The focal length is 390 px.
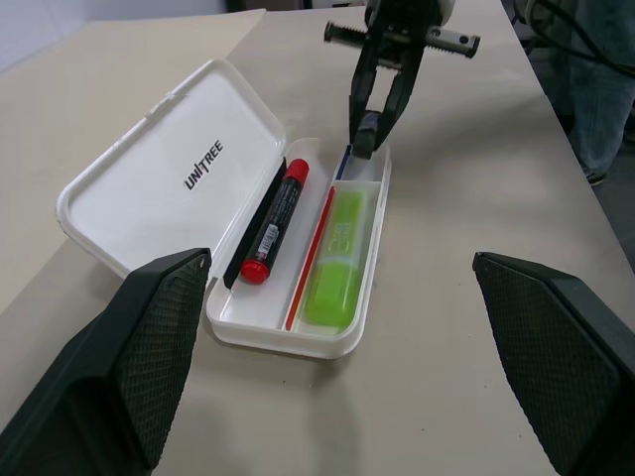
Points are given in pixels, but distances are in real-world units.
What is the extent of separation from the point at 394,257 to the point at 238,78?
0.544ft

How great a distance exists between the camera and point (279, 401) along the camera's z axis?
0.197 metres

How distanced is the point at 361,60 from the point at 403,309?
0.569ft

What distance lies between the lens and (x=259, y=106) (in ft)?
0.944

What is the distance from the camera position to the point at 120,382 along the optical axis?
0.058 metres

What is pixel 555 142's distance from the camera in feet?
1.058

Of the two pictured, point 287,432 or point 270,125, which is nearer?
point 287,432

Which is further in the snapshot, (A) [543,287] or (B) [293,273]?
(B) [293,273]

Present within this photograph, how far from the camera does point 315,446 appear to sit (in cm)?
18.1

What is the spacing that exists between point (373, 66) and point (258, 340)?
7.86 inches

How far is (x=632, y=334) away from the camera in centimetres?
6.4

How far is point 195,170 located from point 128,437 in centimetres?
19.4

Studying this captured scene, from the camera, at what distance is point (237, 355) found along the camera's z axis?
0.713 feet

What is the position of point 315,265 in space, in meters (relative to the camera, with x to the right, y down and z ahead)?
(-0.001, 0.016, 0.239)

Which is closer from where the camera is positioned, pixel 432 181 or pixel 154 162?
pixel 154 162

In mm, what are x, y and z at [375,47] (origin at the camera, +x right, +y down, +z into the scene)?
(40, -133, 267)

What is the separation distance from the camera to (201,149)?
24.3 cm

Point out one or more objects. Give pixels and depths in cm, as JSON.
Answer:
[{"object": "red marker", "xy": [273, 223], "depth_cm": 25.7}, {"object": "light-green marker", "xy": [337, 258], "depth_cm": 23.1}]
